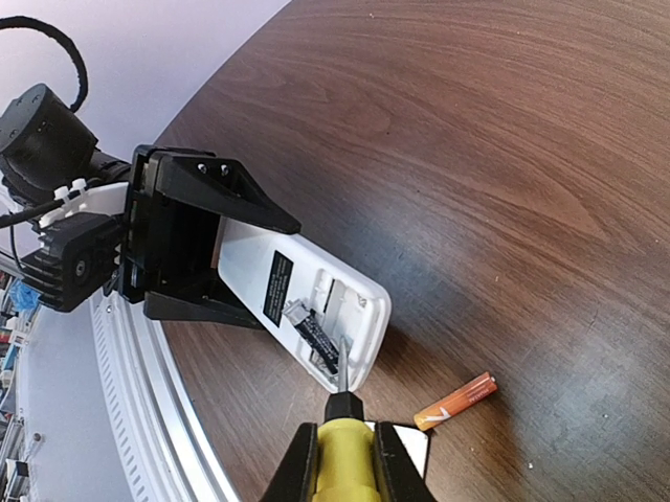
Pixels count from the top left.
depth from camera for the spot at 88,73 0.454 m
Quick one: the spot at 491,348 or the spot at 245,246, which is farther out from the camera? the spot at 245,246
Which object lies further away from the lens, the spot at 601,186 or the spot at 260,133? the spot at 260,133
